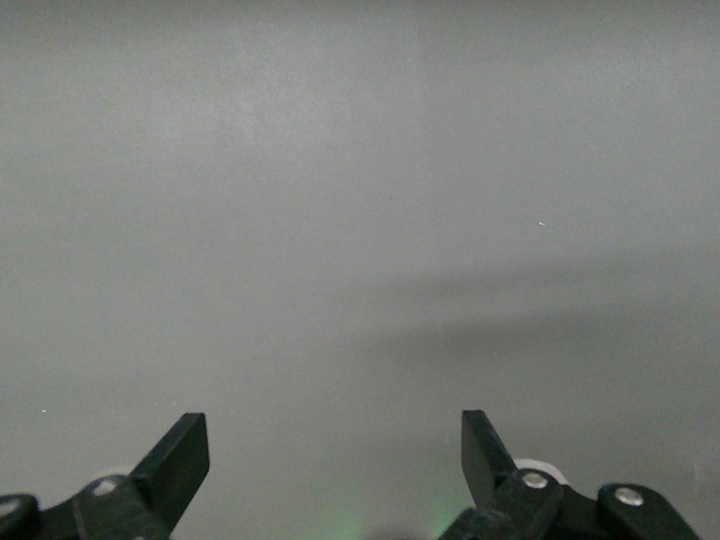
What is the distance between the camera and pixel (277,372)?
60 centimeters
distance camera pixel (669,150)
53 centimeters
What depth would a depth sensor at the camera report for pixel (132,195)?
55 centimeters
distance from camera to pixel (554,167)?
54 centimeters
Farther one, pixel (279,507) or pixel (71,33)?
pixel (279,507)
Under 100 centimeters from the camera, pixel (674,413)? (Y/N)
Y
